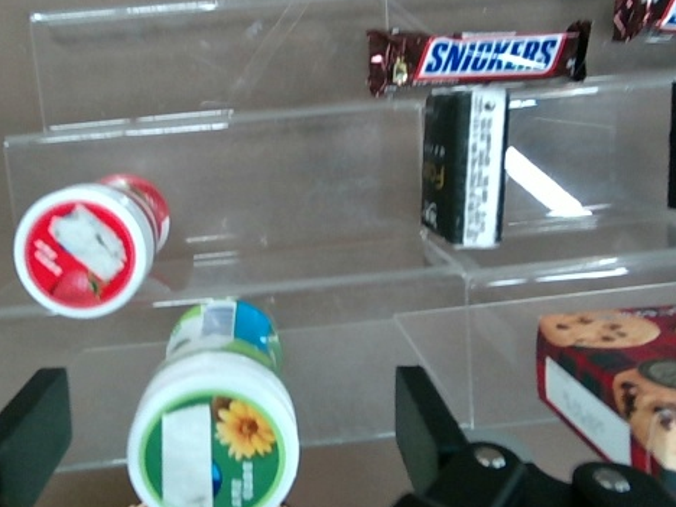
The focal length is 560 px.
Which side of the green gum at (215,426) would I tap, right or left as seen in the image, to move it closer to the red-lidded bottle at (87,249)? Right
Looking through the camera, which side of the red-lidded bottle at (87,249) does the green gum at (215,426) not sit on, left or right? Left
